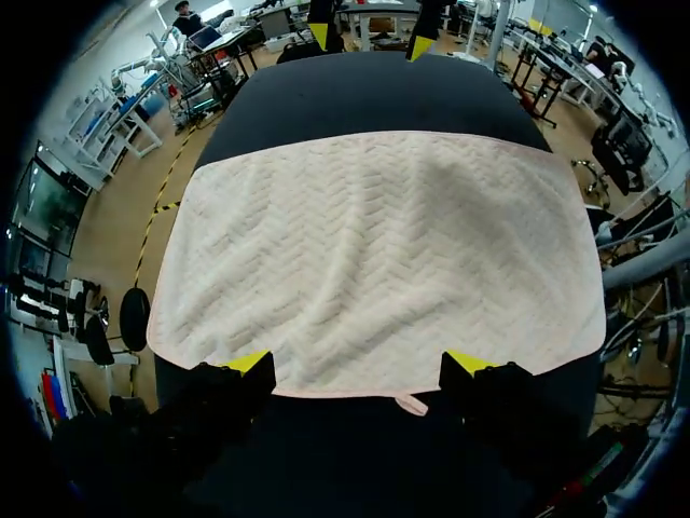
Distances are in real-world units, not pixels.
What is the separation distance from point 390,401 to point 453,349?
3.22 inches

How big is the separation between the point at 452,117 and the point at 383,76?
18.0 centimetres

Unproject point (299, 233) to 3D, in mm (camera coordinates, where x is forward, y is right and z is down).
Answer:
(251, -62, -38)

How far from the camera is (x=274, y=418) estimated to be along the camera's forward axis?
19.6 centimetres

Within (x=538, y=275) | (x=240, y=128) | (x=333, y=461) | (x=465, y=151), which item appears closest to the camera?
(x=333, y=461)

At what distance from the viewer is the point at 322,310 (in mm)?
224

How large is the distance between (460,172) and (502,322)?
192mm

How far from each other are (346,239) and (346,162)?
0.106m

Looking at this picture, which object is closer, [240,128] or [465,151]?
[465,151]

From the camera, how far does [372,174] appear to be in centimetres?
26.1

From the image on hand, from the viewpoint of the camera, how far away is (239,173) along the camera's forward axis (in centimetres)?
28.4

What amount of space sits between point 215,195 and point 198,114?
2167 millimetres

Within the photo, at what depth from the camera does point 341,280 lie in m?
0.231

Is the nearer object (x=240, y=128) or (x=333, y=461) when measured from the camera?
(x=333, y=461)

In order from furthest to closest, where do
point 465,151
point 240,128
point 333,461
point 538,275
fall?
1. point 240,128
2. point 465,151
3. point 538,275
4. point 333,461

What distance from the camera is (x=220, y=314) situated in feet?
0.751

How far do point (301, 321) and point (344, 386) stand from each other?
7.9 centimetres

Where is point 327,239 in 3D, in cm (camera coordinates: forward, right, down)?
(24.7, -2.9, -3.1)

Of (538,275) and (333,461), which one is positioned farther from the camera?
(538,275)

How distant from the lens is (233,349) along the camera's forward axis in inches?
8.56

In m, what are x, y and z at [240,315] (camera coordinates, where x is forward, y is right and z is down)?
(0.228, -0.125, 0.054)

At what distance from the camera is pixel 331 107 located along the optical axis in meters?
0.314

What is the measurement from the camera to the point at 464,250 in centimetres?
23.2
